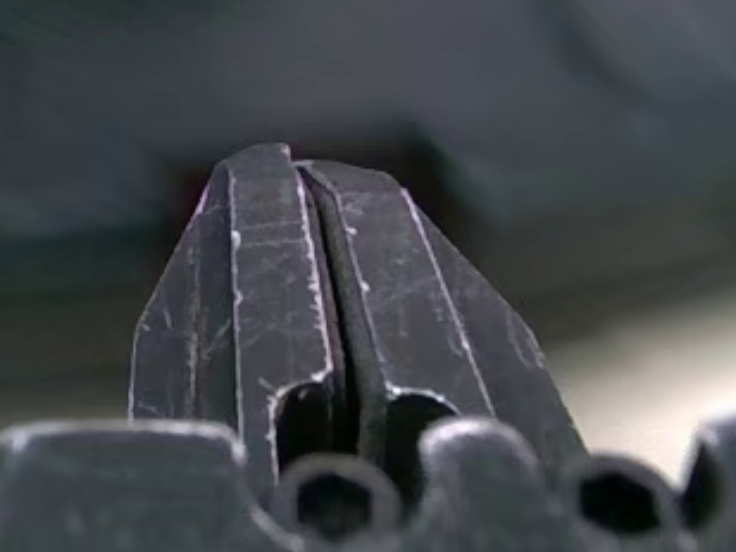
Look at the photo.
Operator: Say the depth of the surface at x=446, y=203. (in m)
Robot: 0.104 meters
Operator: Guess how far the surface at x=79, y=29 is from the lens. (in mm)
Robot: 112 millimeters
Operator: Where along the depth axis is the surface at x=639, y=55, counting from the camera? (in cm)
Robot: 11.4 centimeters
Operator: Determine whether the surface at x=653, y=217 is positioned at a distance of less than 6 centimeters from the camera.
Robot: No
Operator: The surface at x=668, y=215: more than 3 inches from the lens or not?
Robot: Yes
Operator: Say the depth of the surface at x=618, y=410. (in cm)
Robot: 17.1 centimeters
